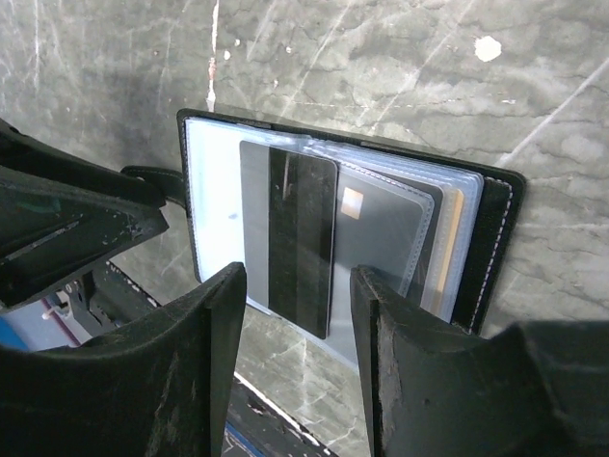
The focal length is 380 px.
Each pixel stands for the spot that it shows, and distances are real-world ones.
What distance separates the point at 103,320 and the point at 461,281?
34.7 centimetres

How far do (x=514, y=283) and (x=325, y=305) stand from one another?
77mm

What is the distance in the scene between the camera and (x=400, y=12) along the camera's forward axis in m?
0.122

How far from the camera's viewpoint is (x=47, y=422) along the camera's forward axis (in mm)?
45

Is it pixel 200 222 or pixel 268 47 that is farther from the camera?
pixel 200 222

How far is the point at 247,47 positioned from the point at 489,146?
0.108 meters

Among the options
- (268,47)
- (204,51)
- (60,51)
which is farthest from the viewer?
(60,51)

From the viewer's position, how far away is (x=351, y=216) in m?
0.145

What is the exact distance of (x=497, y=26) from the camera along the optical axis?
0.108 m

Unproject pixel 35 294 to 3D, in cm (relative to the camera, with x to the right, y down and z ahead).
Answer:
(-13.5, 3.3, 19.2)

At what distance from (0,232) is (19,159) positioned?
1.50 inches

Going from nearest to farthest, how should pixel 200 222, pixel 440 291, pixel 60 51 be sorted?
pixel 440 291 → pixel 200 222 → pixel 60 51

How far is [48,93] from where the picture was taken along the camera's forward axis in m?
0.289

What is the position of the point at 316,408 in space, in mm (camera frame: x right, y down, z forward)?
(7, 105, 221)

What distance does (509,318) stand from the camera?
13.5cm

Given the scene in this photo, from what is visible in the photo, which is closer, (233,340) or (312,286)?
(233,340)

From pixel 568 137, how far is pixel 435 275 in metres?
0.058

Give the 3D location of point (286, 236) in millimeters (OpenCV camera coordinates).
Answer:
(-8, 4, 171)

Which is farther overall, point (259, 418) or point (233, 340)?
point (259, 418)

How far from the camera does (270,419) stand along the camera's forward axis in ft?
0.838

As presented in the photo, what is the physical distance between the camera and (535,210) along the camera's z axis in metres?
0.118

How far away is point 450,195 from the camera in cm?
12.0
